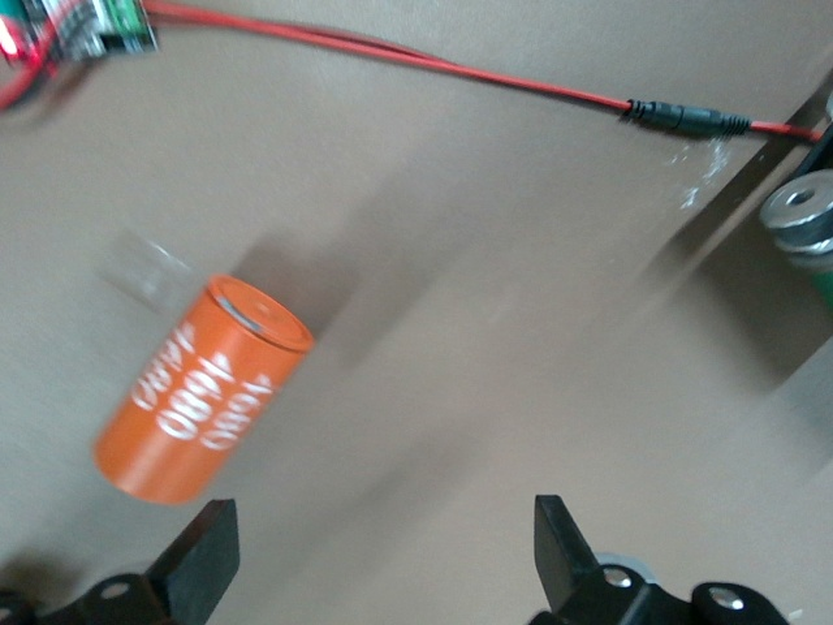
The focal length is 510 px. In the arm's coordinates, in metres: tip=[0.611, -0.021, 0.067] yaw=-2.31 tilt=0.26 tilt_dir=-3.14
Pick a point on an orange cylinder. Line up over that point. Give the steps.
Orange cylinder: at (202, 391)
Where the gripper would land: (369, 408)
Error right in the picture ~ -0.061 m
Error up in the picture ~ 0.033 m
Picture right, in the arm's axes = (cos(yaw), sin(yaw)) = (cos(-2.31), sin(-2.31)) = (-0.674, -0.739)
Picture up, in the arm's axes = (-sin(yaw), cos(yaw)) = (0.739, -0.674)
Move = error right * picture right + error up * picture up = -0.061 * (-0.674, -0.739) + 0.033 * (0.739, -0.674) = (0.066, 0.023) m
Goal = tip + move = (0.611, -0.021) + (0.066, 0.023) = (0.677, 0.002) m
Distance to move = sqrt(0.066**2 + 0.023**2) = 0.070 m
Already lined up (within 0.02 m)? 0.070 >= 0.02, so no
